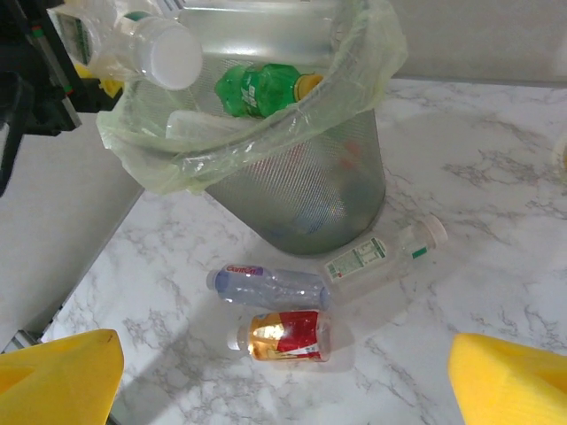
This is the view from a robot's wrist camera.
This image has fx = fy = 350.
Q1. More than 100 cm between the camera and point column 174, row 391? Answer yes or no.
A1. No.

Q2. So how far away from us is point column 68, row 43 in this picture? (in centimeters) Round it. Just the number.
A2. 24

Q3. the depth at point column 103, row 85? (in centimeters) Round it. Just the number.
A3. 26

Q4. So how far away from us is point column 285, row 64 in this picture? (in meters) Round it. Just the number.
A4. 0.37

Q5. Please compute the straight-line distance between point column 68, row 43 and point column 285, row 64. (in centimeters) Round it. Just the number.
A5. 21

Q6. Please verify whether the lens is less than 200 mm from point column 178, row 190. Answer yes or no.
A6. No.

